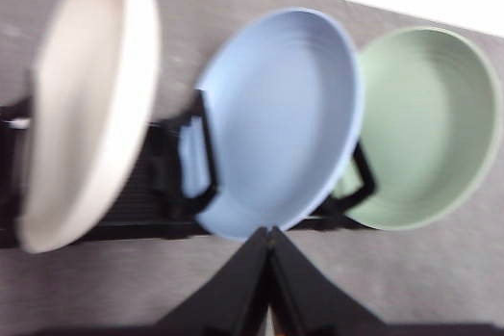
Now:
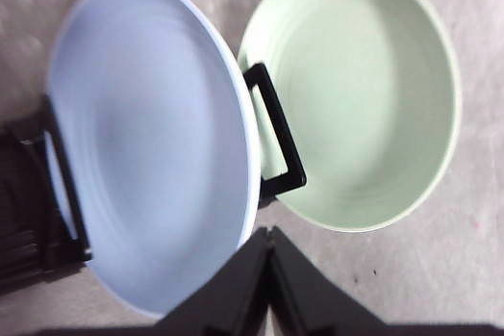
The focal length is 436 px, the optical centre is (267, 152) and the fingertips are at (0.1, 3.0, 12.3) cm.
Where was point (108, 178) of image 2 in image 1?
[229, 159]
